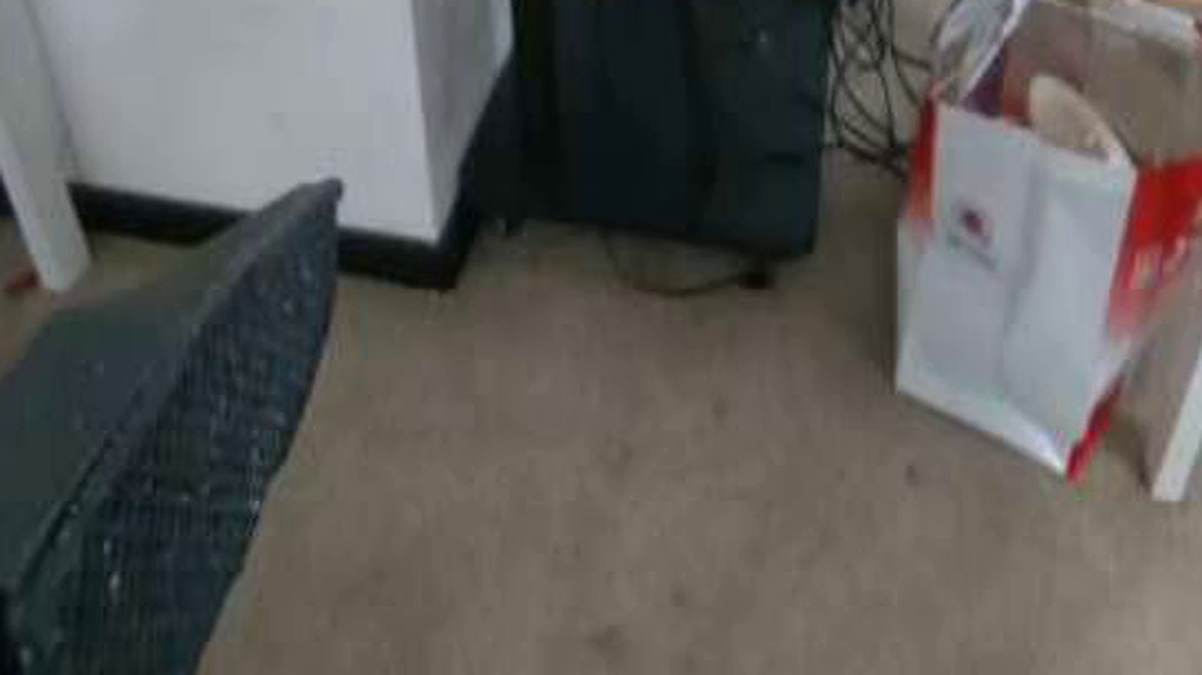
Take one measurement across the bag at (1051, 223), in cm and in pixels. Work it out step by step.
Actual size ≈ 27.3 cm
Opposite edges: (908, 184), (1187, 260)
Apparent size = √((1187 - 908)² + (260 - 184)²) = 289 px
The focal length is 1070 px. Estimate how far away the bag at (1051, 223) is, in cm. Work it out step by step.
Depth = focal length × actual size / apparent size = 1070 × 27.3 / 289 = 101.1 cm
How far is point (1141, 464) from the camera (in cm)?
116.1
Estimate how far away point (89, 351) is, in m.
0.089
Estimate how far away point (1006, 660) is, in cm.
101.3
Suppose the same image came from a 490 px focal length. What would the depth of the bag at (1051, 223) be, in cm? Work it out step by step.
Depth = focal length × actual size / apparent size = 490 × 27.3 / 289 = 46.3 cm
